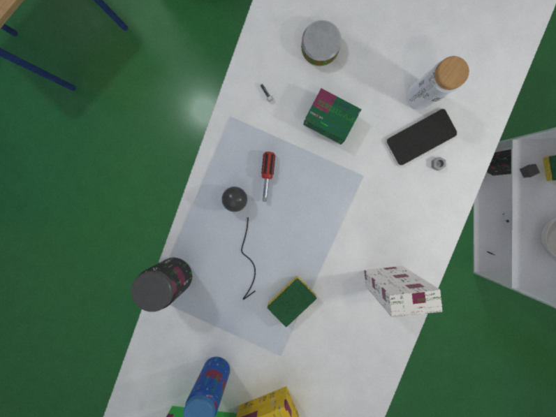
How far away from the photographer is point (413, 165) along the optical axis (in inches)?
26.84

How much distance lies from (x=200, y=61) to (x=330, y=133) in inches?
41.92

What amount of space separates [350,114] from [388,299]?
0.38 metres

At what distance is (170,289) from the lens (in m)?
0.59

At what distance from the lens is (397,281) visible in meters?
0.59

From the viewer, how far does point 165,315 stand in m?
0.72

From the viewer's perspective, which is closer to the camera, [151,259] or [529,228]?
[529,228]

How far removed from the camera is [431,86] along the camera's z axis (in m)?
0.56

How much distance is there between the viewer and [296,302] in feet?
2.22

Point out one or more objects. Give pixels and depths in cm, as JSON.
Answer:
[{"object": "box", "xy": [332, 116], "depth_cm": 63.7}, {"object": "sponge", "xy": [291, 301], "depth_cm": 67.7}, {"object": "phone", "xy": [421, 137], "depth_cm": 67.0}, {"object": "can", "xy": [320, 42], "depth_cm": 64.2}]

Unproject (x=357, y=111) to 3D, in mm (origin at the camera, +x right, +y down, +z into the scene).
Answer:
(167, -204, 635)

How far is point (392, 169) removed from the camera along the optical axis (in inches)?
26.92

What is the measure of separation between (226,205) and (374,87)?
1.379ft

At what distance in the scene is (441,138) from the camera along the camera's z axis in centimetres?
66.9

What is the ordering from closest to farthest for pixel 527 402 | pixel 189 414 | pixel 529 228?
1. pixel 189 414
2. pixel 529 228
3. pixel 527 402

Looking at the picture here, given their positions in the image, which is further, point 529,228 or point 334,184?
point 529,228

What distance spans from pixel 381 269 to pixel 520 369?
4.439 ft

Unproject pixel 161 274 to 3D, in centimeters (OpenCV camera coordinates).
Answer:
(-22.6, 12.8, 58.9)
